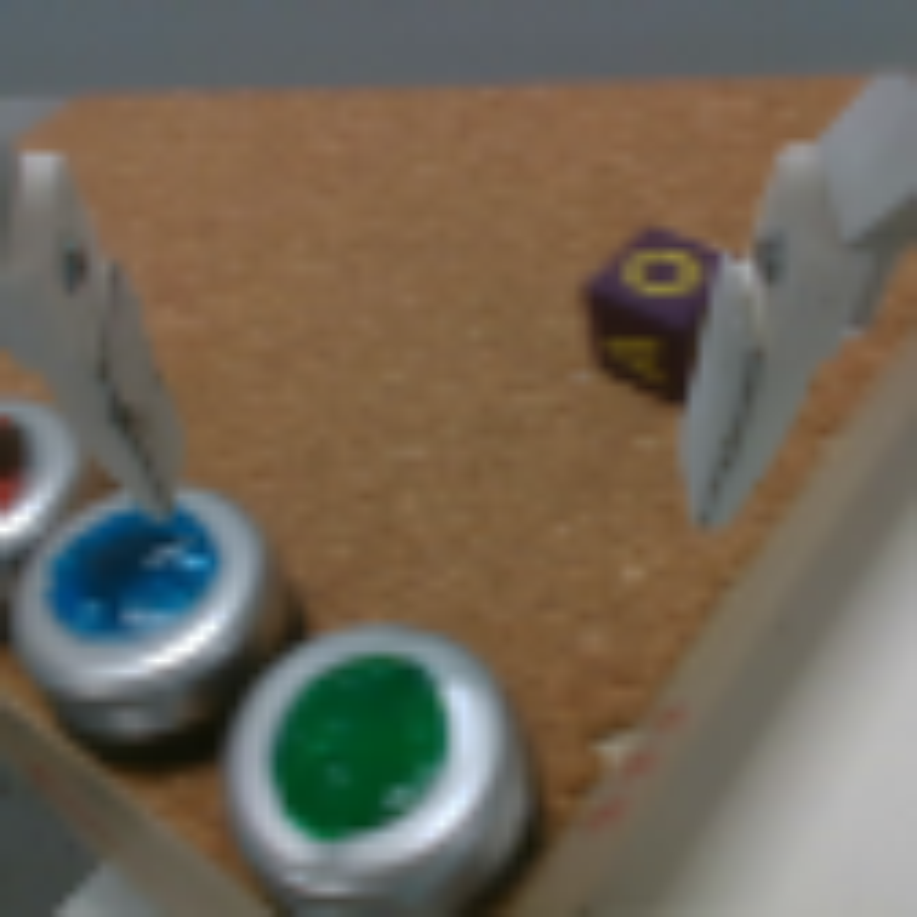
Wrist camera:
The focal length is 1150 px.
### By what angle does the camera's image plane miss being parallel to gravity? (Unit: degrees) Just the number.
47

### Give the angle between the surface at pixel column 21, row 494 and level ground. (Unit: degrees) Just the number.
12

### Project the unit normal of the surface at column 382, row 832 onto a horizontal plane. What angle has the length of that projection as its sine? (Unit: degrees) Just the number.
19

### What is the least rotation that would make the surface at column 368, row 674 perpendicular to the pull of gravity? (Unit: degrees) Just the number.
4

